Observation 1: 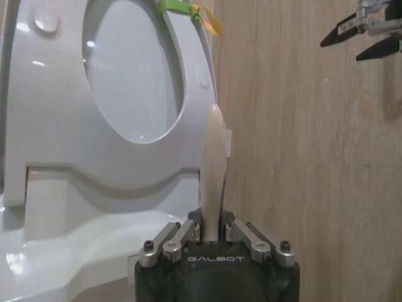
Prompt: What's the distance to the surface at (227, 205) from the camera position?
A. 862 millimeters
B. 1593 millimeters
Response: A. 862 millimeters

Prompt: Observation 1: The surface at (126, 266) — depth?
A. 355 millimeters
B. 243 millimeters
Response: A. 355 millimeters

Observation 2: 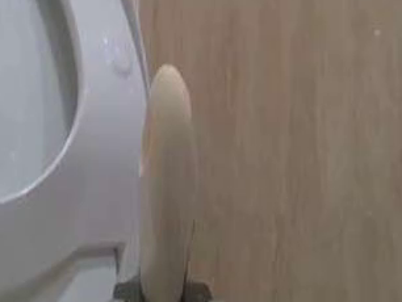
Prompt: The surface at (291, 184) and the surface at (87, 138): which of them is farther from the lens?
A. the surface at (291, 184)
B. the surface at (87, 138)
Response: A. the surface at (291, 184)

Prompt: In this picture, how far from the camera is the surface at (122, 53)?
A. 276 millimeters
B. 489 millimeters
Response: B. 489 millimeters

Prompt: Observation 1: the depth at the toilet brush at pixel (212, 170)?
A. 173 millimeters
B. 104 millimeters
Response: A. 173 millimeters

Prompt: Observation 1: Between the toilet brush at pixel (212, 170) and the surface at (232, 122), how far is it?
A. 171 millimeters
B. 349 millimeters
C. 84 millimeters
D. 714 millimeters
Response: D. 714 millimeters

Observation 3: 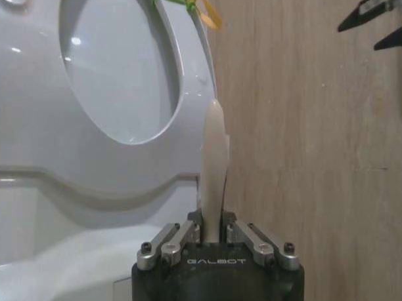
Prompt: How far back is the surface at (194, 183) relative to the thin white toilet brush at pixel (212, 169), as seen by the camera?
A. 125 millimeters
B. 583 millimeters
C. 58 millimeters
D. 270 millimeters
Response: D. 270 millimeters

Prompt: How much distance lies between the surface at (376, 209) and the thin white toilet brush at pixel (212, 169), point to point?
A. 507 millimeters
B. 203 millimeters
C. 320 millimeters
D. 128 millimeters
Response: A. 507 millimeters

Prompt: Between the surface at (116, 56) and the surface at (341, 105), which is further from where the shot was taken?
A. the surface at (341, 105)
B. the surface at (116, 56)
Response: A. the surface at (341, 105)

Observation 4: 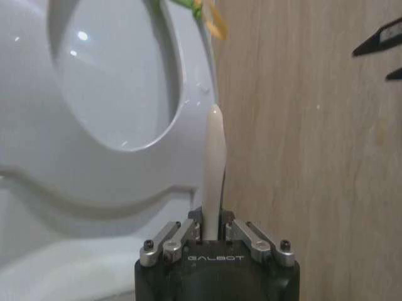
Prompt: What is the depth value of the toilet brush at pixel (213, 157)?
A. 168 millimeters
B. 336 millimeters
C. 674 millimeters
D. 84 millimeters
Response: A. 168 millimeters

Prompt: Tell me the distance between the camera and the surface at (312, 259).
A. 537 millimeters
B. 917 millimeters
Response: A. 537 millimeters

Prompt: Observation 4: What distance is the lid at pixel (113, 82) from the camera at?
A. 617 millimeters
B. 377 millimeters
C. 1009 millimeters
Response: B. 377 millimeters

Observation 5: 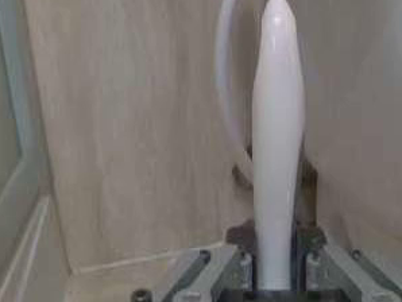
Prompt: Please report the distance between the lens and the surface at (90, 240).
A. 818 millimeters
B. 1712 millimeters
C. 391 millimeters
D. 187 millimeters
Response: A. 818 millimeters

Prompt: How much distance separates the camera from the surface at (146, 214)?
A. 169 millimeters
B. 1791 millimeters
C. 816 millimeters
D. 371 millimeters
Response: C. 816 millimeters

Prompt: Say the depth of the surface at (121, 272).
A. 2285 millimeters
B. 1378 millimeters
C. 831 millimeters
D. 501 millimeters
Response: C. 831 millimeters

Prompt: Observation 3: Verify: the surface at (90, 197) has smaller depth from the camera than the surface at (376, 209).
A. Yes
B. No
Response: A. Yes

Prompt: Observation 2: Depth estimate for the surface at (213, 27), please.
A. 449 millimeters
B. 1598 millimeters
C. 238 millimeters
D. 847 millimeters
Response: D. 847 millimeters

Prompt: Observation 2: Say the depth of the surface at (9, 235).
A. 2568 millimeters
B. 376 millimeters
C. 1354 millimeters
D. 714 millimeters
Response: B. 376 millimeters

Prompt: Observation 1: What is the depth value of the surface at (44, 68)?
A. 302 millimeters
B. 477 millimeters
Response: A. 302 millimeters

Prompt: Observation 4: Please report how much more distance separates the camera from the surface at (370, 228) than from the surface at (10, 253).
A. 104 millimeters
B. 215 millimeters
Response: B. 215 millimeters

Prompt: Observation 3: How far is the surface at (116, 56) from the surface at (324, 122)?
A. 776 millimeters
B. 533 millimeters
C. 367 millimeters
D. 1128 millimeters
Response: B. 533 millimeters

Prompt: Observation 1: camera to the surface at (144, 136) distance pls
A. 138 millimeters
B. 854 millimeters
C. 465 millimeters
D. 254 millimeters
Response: C. 465 millimeters

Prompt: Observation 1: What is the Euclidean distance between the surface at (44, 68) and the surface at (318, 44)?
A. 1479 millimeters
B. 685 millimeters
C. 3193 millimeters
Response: B. 685 millimeters

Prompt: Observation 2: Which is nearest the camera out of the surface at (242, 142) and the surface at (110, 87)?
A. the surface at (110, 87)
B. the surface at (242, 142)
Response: A. the surface at (110, 87)

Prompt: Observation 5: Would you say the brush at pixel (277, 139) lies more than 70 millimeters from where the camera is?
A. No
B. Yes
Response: B. Yes

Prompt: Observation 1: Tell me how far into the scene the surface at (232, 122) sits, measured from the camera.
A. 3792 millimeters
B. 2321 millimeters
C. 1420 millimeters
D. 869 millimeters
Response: D. 869 millimeters

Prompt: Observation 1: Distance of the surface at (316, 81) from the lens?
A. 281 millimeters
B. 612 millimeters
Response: B. 612 millimeters

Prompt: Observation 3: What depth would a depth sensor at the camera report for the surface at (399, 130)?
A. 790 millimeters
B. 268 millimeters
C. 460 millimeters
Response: C. 460 millimeters

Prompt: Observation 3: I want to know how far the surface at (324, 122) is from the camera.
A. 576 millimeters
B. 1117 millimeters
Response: A. 576 millimeters

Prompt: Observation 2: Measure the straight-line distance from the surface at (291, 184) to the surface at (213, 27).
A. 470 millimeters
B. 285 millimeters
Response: B. 285 millimeters

